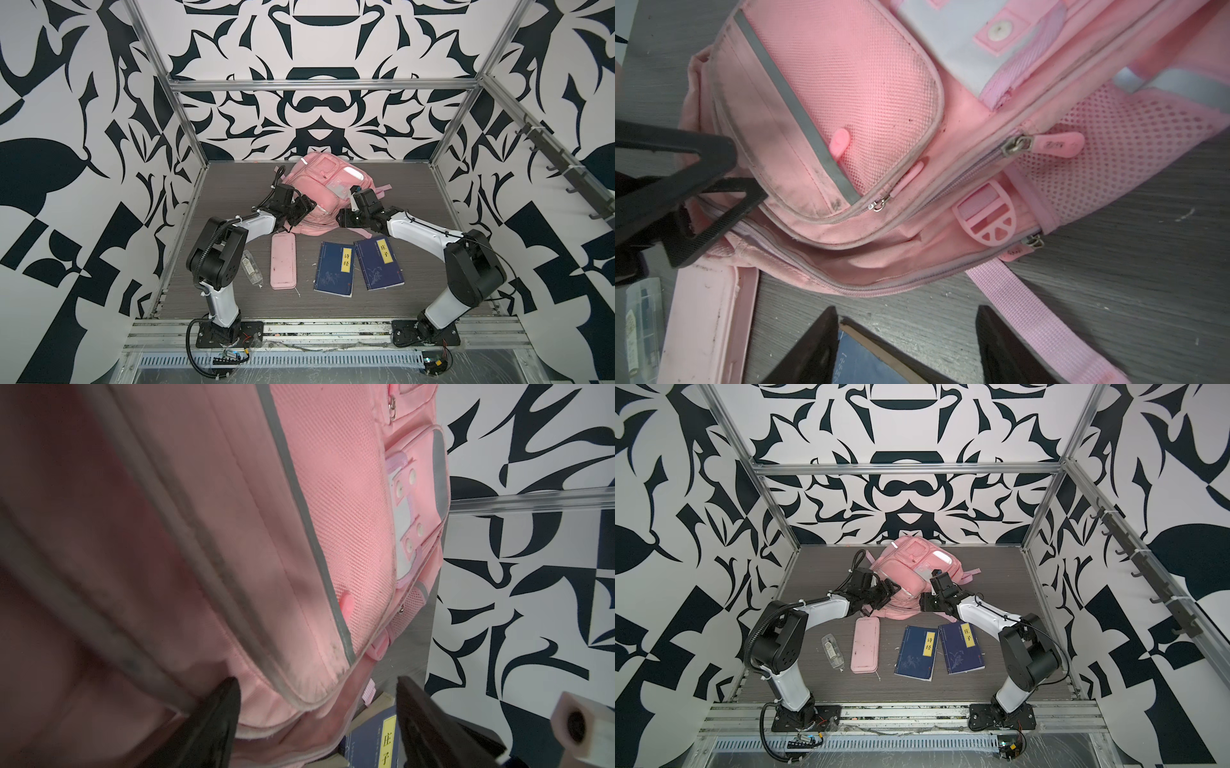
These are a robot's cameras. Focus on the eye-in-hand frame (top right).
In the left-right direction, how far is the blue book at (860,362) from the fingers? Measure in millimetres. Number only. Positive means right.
-41
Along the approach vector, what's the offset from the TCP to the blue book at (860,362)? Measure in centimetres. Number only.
4.4
